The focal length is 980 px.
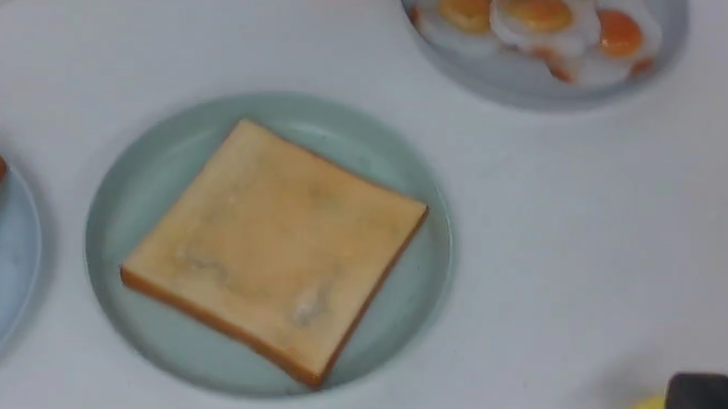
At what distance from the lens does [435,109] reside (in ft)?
1.90

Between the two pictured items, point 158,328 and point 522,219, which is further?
point 522,219

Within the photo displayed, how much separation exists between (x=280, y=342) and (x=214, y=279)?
46 mm

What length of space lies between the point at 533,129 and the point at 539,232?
0.233ft

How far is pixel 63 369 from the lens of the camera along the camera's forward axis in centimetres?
47.0

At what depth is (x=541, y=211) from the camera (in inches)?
21.58

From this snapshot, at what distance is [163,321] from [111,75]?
16.4 cm

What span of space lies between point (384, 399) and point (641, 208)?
0.624 feet

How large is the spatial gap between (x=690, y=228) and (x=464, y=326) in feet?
0.48

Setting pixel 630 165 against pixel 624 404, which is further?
pixel 630 165

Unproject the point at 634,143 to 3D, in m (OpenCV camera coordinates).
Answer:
(0.159, -0.036, 0.582)

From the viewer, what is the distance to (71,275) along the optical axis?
1.630ft

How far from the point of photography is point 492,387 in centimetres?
48.8

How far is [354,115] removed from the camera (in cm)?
55.3

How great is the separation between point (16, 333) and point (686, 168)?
0.38 meters

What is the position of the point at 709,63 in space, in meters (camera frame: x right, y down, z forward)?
(0.217, -0.089, 0.622)

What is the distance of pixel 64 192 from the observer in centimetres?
52.2

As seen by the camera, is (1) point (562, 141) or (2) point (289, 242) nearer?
(2) point (289, 242)

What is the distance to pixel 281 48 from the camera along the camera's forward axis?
0.59 meters

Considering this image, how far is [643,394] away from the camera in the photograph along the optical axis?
1.627ft

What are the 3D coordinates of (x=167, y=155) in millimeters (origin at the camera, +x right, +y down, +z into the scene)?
(-107, -27, 534)
